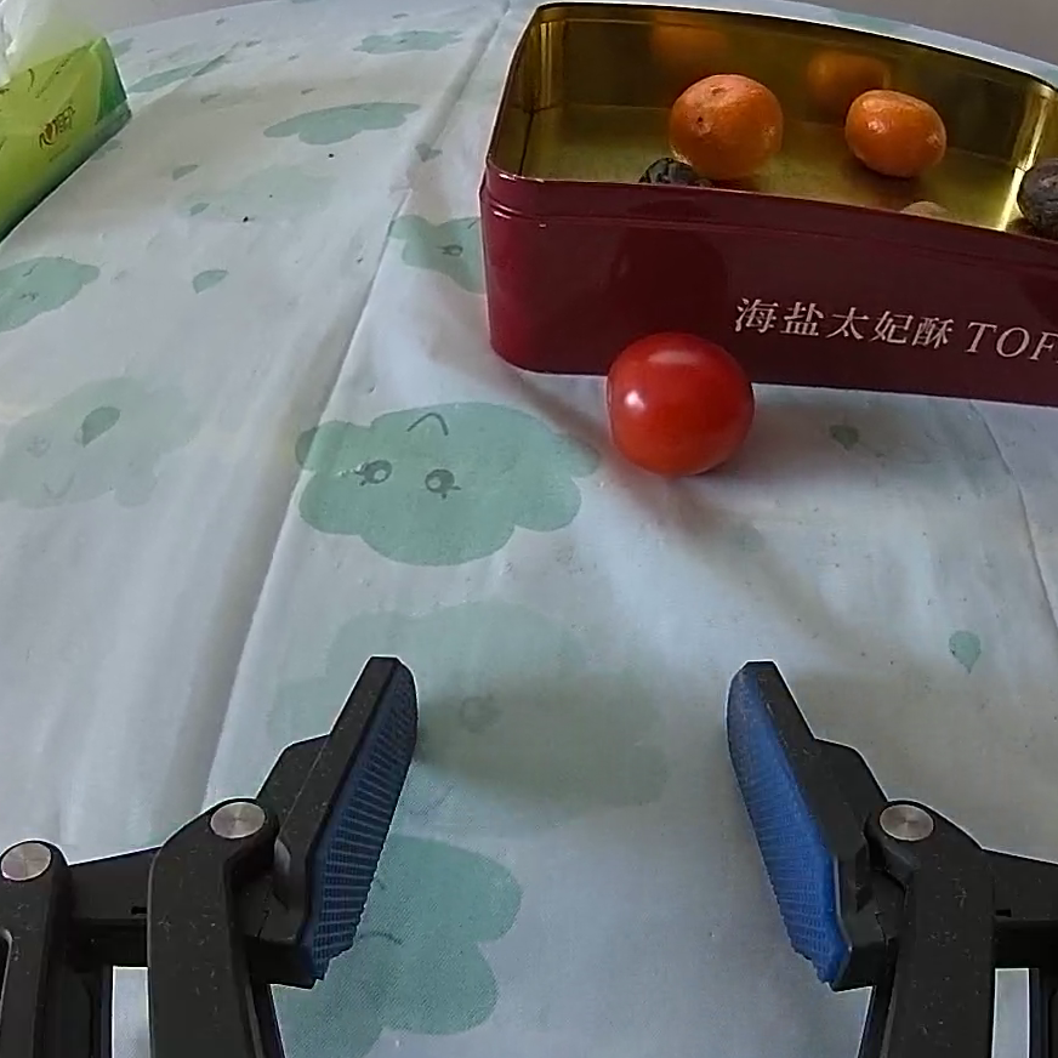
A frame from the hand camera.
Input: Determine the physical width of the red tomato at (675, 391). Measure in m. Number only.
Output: 0.031
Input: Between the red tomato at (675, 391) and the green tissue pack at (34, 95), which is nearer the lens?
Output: red tomato
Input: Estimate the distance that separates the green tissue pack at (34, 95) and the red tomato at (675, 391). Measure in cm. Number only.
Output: 32.7
